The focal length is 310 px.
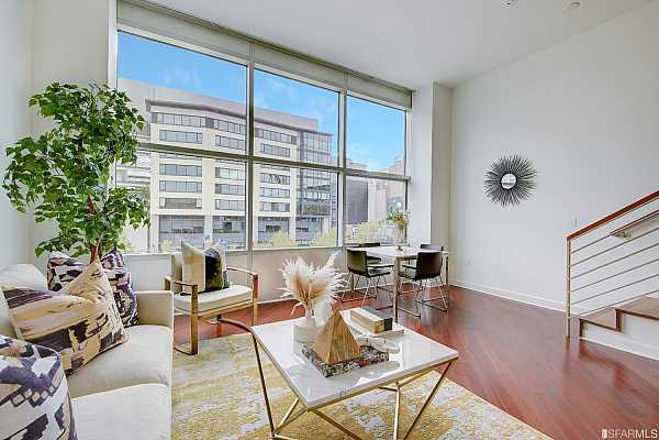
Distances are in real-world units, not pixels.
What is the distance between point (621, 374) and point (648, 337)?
585 millimetres

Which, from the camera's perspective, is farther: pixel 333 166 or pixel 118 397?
pixel 333 166

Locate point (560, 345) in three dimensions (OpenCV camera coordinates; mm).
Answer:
(2173, 1182, 2879)

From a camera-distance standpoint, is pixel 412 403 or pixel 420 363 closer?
pixel 420 363

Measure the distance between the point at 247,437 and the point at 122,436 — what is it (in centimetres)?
77

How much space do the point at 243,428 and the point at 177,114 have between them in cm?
338

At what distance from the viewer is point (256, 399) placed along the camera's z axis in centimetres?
195

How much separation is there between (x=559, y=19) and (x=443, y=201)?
2.80m

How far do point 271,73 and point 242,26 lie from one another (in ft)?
2.19

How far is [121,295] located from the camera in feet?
6.30

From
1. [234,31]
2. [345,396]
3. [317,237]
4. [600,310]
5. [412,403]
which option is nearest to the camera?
[345,396]

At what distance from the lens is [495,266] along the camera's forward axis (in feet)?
15.7

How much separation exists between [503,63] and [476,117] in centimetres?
83

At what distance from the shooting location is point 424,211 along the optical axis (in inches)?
210

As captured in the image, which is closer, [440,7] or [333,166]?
[440,7]

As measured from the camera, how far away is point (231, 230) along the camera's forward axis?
3.97 metres

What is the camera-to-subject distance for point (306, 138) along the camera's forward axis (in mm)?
4570

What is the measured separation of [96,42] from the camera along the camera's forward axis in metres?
2.92

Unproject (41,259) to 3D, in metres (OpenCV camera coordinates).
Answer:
(-2.59, 0.35, 2.76)

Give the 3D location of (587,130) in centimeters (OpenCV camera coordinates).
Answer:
(320, -111, 381)

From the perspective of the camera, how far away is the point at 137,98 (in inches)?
136

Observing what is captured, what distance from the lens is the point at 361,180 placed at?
16.9ft

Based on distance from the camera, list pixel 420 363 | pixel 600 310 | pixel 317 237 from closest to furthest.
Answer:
pixel 420 363 → pixel 600 310 → pixel 317 237
